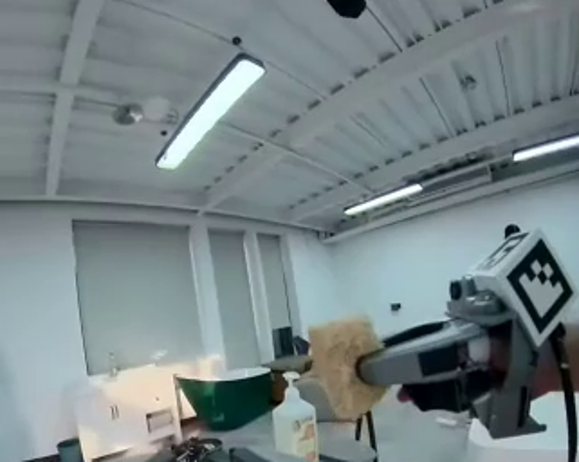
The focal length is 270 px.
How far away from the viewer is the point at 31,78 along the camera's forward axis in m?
1.157

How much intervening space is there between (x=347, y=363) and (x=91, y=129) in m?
2.366

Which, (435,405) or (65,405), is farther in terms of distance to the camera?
(65,405)

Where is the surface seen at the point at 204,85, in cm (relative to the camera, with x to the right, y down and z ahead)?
(-52.3, -105.1, 186.4)

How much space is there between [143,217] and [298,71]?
2191 millimetres

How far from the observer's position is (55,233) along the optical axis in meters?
2.073

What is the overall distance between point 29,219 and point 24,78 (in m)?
1.484

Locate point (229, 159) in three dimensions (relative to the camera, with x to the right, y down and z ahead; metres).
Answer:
(-0.585, -0.759, 2.887)

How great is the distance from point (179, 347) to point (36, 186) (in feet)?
7.768

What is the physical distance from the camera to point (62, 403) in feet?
5.078

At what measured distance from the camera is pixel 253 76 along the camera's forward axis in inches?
61.30

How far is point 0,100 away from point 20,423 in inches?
104.99

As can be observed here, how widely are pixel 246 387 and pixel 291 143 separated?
2407 mm

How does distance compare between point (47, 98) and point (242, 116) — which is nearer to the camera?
point (47, 98)

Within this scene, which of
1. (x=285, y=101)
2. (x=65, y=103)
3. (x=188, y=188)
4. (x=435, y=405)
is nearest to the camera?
(x=435, y=405)

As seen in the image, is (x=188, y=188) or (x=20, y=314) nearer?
(x=20, y=314)

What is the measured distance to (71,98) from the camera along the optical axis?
132.4 cm

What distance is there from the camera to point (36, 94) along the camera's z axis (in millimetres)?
1272

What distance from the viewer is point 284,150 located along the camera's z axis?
270.8 centimetres

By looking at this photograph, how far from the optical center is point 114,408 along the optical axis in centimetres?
161.0

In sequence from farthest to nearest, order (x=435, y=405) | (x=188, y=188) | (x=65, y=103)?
1. (x=188, y=188)
2. (x=65, y=103)
3. (x=435, y=405)

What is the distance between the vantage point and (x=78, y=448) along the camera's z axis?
4.295 feet

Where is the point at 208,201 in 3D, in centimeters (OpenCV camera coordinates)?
(-95.5, -38.8, 329.0)
